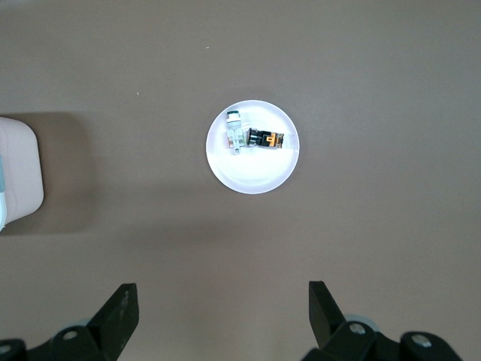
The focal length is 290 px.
Ignore everything else; how wide is the plate? Tell me briefly.
Approximately 18.5 cm.
What's the z-distance of the plate from the camera? Answer in a sentence.
It's about 59.6 cm away.
